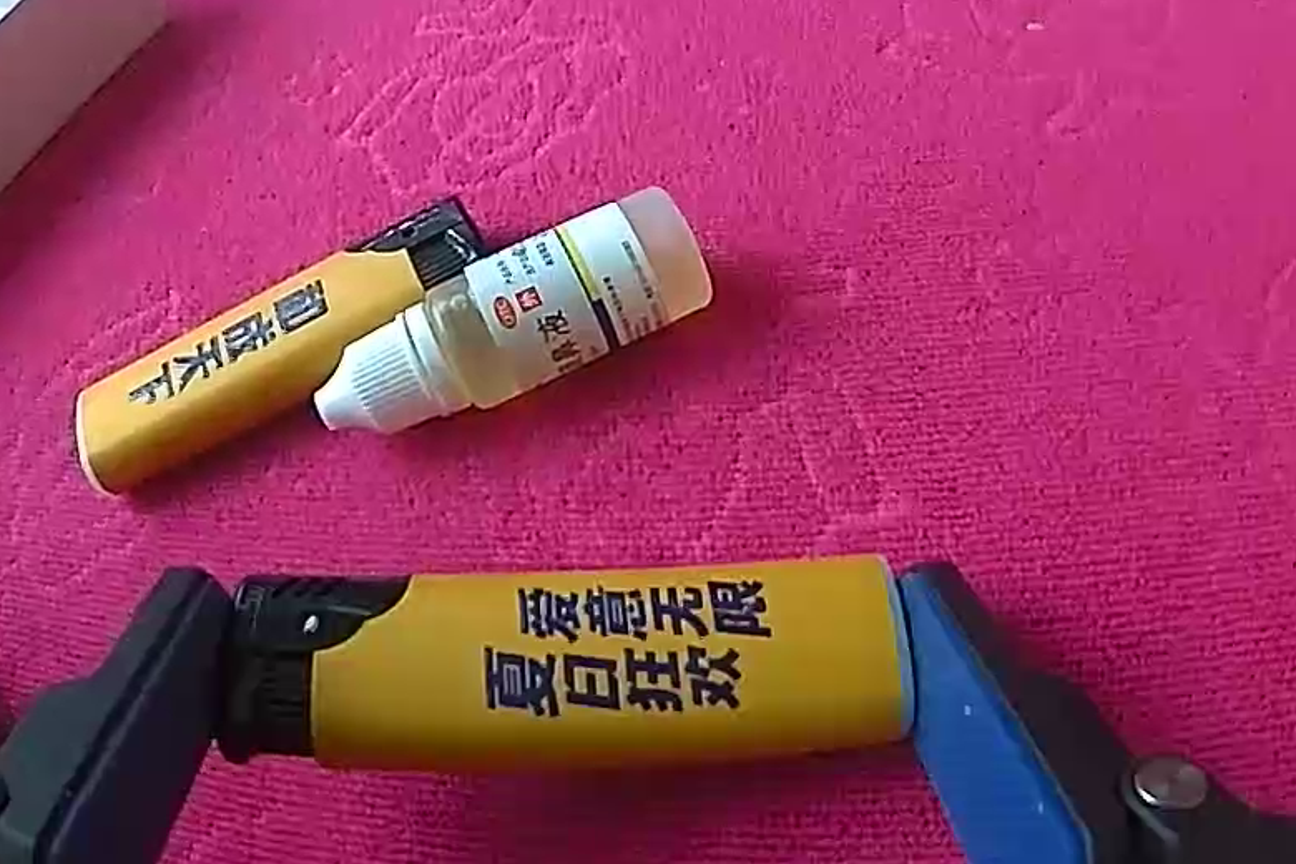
How must the yellow lighter at pixel (572, 668) translate in the camera frame (left/right, up/down, forward/back) to arrive where the small dropper bottle at pixel (610, 278) is? No need to be exact.
=> 6 mm to the right / 44 mm up / 41 mm forward
Is the small dropper bottle less broad than 50 mm?
=> yes
